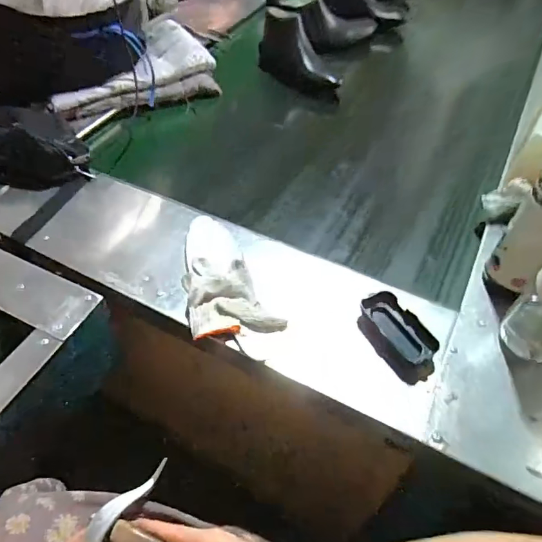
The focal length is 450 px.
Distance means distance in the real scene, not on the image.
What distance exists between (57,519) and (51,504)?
1.6cm

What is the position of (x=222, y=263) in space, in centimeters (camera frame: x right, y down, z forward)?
(-7.5, -1.1, 66.6)

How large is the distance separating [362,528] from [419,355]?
21.5 cm

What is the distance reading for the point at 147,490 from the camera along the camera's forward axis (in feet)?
1.457

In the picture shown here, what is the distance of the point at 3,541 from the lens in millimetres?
396

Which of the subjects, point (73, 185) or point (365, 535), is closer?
point (365, 535)

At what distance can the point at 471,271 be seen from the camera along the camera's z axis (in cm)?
70.2

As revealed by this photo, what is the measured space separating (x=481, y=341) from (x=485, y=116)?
0.672 metres

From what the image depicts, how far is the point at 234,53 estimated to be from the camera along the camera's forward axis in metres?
1.163

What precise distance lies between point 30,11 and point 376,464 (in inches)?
36.72

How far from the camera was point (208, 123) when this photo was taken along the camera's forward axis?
1020 mm

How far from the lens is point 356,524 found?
0.523 metres

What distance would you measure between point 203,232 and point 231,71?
611mm

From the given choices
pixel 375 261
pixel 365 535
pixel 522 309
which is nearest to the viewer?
pixel 365 535

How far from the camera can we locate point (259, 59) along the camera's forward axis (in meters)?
1.147

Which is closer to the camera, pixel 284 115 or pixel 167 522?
pixel 167 522

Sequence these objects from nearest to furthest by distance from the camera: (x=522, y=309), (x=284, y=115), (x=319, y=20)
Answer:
(x=522, y=309) → (x=284, y=115) → (x=319, y=20)

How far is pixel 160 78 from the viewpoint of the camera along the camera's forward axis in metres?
1.025

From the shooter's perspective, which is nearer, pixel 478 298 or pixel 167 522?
pixel 167 522

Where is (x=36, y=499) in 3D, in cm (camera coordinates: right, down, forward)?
(-23.9, 23.4, 42.7)

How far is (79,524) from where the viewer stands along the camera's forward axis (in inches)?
16.63

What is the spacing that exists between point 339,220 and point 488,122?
1.596 feet

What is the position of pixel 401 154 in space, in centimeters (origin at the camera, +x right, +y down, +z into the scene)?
(27.1, -24.6, 99.7)
